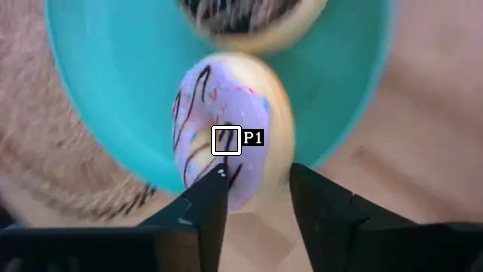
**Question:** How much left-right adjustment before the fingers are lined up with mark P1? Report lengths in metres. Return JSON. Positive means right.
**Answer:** {"right_m": -0.016}

